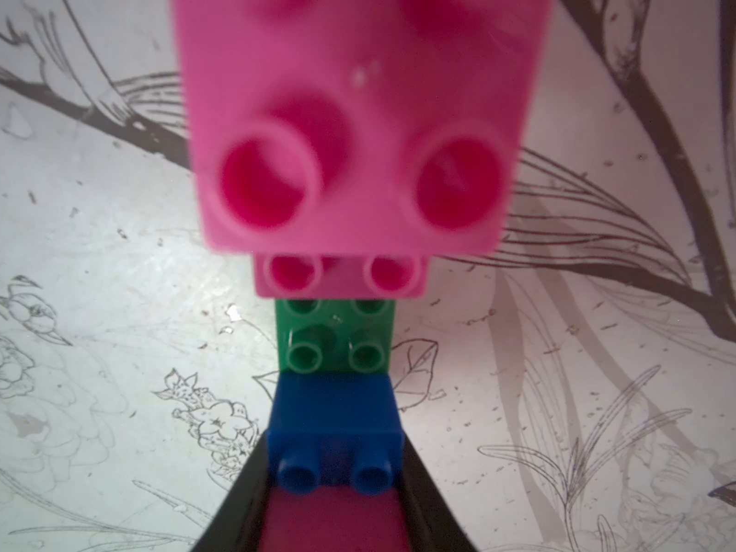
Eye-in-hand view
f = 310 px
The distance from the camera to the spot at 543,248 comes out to 4.1 in.
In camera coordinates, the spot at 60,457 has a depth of 4.5 in.
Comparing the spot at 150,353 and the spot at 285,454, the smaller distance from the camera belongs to the spot at 285,454.
